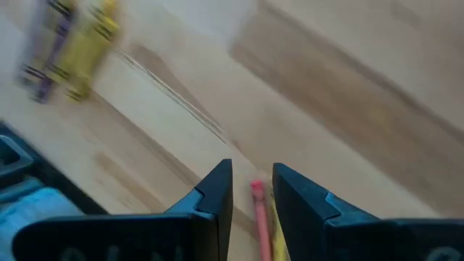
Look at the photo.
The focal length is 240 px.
**If I'm the end effector, what's the offset to the yellow neighbour at 272,225 from my fingertips?**
0.7 inches right, 2.9 inches down and 1.8 inches forward to reach the yellow neighbour at 272,225.

**How far off is the red crayon at 259,210 from the fingertips in each gripper direction?**
Move 0.2 inches right, 2.4 inches down and 1.8 inches forward.

